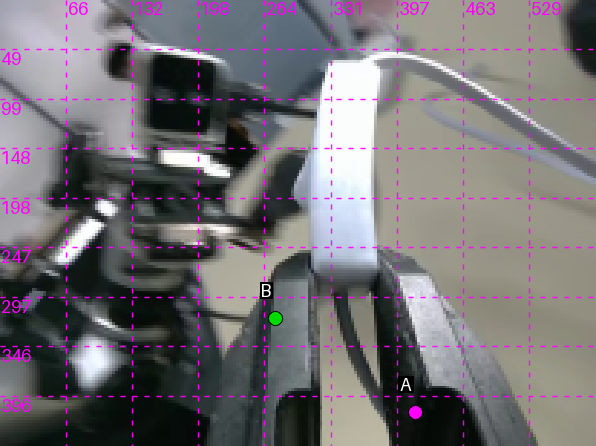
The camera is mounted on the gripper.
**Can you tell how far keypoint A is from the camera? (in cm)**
6.2

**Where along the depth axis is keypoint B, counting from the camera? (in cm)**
6.9

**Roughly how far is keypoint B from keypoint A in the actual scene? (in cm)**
2.6

